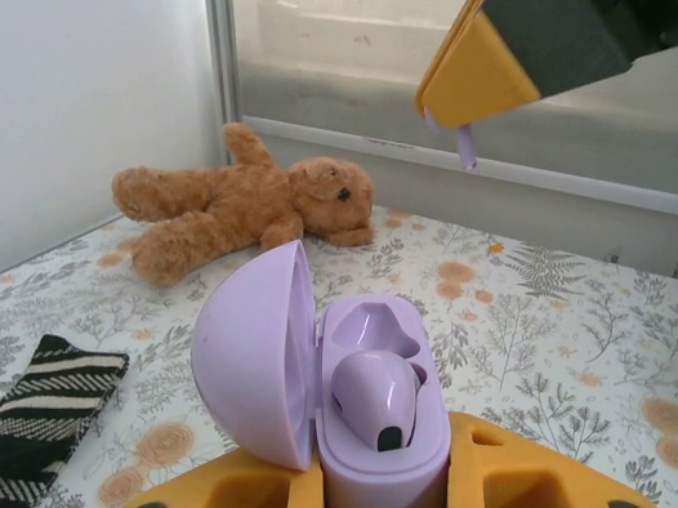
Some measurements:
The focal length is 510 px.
The physical width of the lilac earbud comes out to 12mm.
The z-distance from the camera to the lilac charging case is 68mm.
Relative to the camera, the lilac earbud sits at a depth of 74mm.
